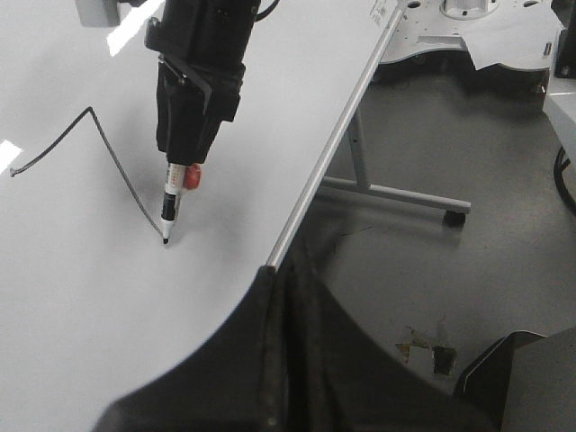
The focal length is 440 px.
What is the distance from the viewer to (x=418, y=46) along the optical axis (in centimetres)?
155.2

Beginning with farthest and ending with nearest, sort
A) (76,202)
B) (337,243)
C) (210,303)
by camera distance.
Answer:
1. (337,243)
2. (210,303)
3. (76,202)

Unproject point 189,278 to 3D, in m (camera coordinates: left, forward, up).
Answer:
(0.098, 0.437, -0.082)

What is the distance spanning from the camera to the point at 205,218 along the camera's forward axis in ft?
1.501

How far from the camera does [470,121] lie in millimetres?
1460

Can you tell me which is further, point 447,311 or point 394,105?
point 394,105

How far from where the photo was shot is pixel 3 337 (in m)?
0.339

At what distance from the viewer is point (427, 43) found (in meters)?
1.545

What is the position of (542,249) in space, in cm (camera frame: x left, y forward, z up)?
(-65.2, 114.6, -13.8)

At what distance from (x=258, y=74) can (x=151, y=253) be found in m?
0.244

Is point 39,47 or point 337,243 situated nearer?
point 39,47

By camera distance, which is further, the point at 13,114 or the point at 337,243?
the point at 337,243

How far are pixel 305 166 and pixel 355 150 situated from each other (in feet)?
1.933

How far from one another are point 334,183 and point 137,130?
3.188ft

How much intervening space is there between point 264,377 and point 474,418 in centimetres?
2.9

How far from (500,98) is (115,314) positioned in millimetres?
1457

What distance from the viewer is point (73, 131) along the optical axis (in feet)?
1.288

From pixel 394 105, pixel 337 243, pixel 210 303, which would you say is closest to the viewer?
pixel 210 303

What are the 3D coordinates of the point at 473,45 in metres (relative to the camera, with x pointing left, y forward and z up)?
(-0.595, 1.431, 0.484)

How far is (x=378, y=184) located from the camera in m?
1.397

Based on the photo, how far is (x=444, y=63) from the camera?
1.651 m

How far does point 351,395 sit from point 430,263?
1.207 metres

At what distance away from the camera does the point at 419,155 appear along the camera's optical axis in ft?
4.681
